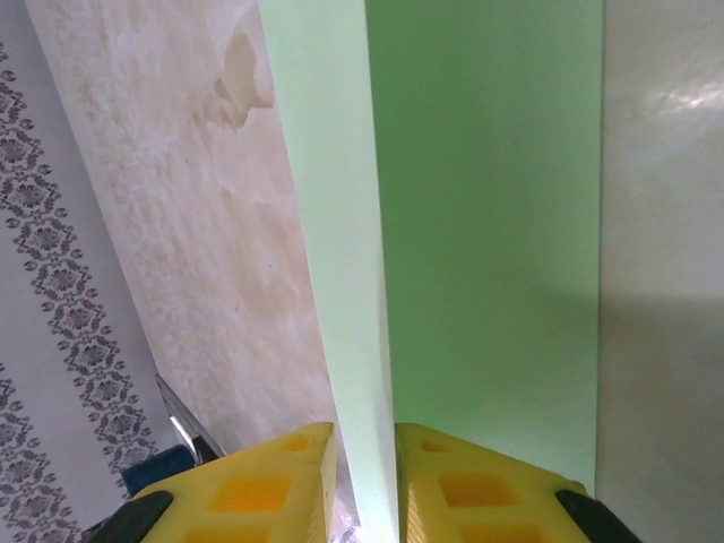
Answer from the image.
- camera to the point at (563,155) distance pls
A rough figure will do.
- 3 inches.
- Out of the point at (327,122) and the point at (516,502), which is closer in?
- The point at (516,502).
- distance from the point at (411,85) to the point at (516,502)? A rough figure will do.
- 3 inches.
- what is distance between the point at (389,71) and the point at (457,152)
A rough figure will do.
- 1 inch.
- Estimate depth: the point at (457,152). A rough figure will do.
- 3 inches.
- Work out how far the point at (411,85) is from the camera's viewpoint. A rough figure will do.
- 3 inches.
- For this image, is the point at (389,71) less than 2 inches away from the camera?
- No.
- The point at (421,36) — depth? A rough figure will do.
- 3 inches.
